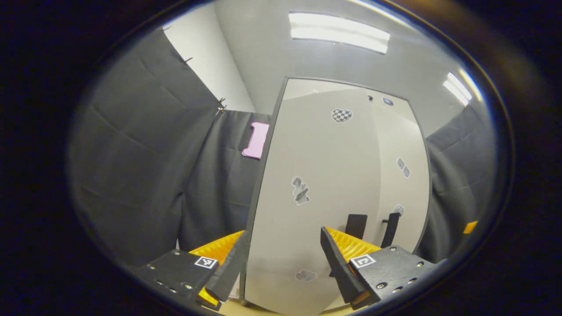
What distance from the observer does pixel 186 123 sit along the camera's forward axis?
819mm

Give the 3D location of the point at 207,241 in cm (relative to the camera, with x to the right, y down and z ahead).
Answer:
(-47.9, 60.1, 68.5)

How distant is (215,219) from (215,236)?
13.6cm

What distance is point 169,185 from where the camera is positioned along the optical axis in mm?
676

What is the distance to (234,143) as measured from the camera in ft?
3.33

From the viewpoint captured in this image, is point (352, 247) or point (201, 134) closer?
point (352, 247)

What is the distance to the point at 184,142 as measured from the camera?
0.81m

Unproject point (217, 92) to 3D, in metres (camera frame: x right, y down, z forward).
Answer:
(-0.691, -0.840, 1.242)

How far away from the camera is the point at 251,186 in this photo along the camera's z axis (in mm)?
895

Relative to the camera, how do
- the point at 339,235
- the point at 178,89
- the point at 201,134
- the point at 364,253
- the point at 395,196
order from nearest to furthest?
1. the point at 364,253
2. the point at 339,235
3. the point at 395,196
4. the point at 178,89
5. the point at 201,134

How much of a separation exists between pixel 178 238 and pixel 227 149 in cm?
86.3

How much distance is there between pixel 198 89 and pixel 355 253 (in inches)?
51.51

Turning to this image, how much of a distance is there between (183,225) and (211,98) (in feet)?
3.93

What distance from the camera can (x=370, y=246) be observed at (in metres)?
0.08

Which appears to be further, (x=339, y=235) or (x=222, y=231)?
(x=222, y=231)

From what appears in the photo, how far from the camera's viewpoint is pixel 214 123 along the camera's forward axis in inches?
42.30

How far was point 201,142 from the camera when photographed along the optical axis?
96.4cm

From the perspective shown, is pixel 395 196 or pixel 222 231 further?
pixel 222 231

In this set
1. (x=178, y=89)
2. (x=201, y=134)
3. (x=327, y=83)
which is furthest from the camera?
(x=201, y=134)

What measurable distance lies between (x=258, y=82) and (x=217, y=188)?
182.7 cm

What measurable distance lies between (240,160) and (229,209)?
38.6 centimetres

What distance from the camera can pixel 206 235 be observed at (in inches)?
27.58

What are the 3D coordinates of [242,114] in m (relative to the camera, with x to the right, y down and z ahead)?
(-0.336, -0.458, 1.142)
